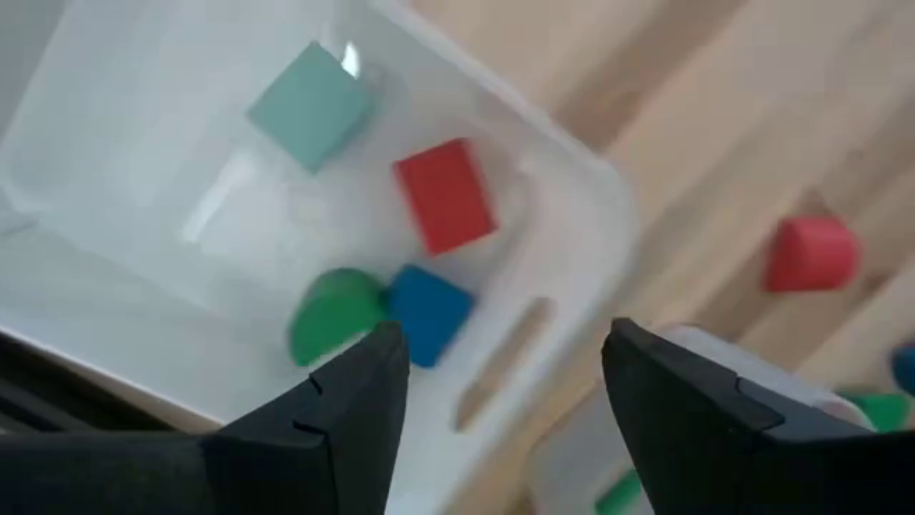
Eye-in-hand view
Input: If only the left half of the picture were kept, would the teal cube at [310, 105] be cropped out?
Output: no
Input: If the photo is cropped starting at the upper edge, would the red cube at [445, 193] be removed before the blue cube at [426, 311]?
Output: yes
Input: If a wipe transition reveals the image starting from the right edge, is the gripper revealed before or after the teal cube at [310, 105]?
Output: before
